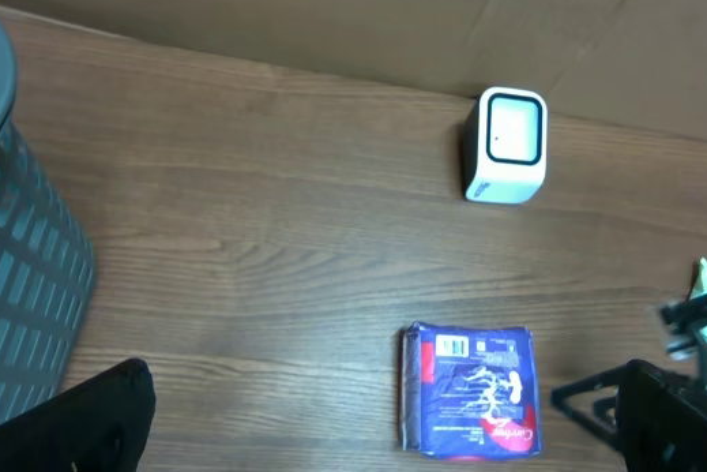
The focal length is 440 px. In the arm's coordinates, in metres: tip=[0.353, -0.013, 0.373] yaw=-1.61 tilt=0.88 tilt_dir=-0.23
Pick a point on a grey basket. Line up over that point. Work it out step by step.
Grey basket: pixel (17, 254)
Spot straight below the gripper: (291, 408)
Gap right in the image ~ -0.192 m
Gap up in the image ~ 0.089 m
Image right, in the arm's axes = (cos(yaw), sin(yaw)) = (cos(-1.61), sin(-1.61)) = (-0.039, -0.999)
Image up, in the arm's axes = (-sin(yaw), cos(yaw)) = (0.999, -0.039)
Move = gap right * image right + gap up * image up = -0.192 * (-0.039, -0.999) + 0.089 * (0.999, -0.039) = (0.096, 0.188) m
Target = tip + move = (0.353, -0.013) + (0.096, 0.188) = (0.449, 0.175) m
Length of the move = sqrt(0.096**2 + 0.188**2) = 0.211 m
Lined up before the move (within 0.02 m)? 0.211 >= 0.02, so no
